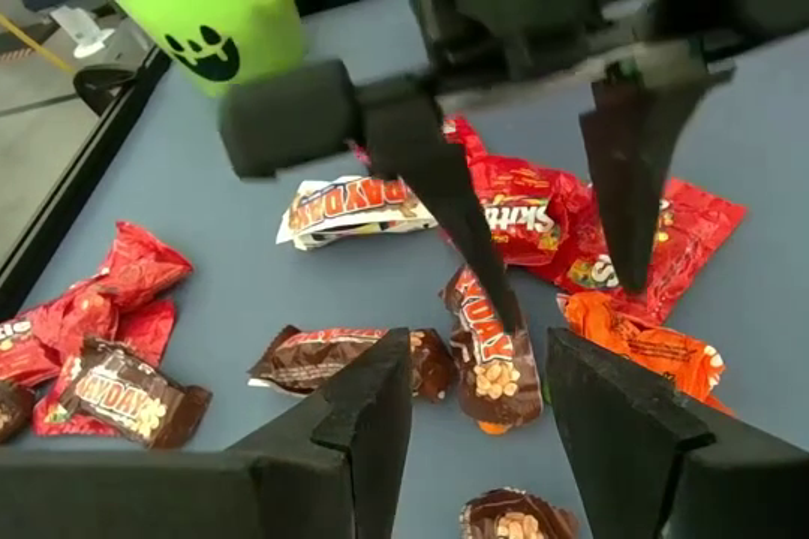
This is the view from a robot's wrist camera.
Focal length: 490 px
If you edit the photo so the brown candy at <507, 515> and the orange candy packet at <679, 357> trade places, would the brown candy at <507, 515> then be on the left or right of the orange candy packet at <679, 357>? right
If a horizontal line sweeps down the photo from its top edge, which would it touch first, the brown candy at <507, 515> or the brown Payday bar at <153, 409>? the brown Payday bar
To shift the view from the brown Payday bar toward the orange candy packet at <679, 357>, should the camera pan left or right? right
To keep clear of the brown Payday bar, should the operator jog the gripper to the right or left, as seen in the camera image? right
